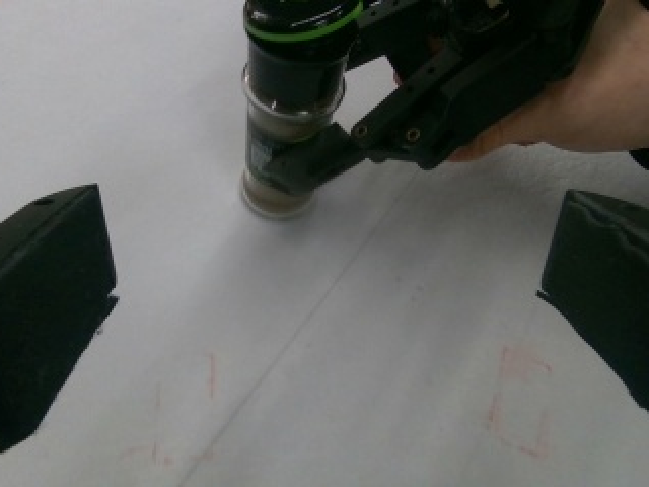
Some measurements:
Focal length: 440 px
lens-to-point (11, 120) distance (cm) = 23.8
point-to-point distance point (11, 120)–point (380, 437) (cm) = 25.6
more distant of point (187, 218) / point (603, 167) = point (603, 167)
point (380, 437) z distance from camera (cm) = 18.9
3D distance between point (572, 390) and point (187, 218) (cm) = 20.8
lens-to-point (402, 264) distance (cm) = 23.4
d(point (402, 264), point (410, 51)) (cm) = 10.3
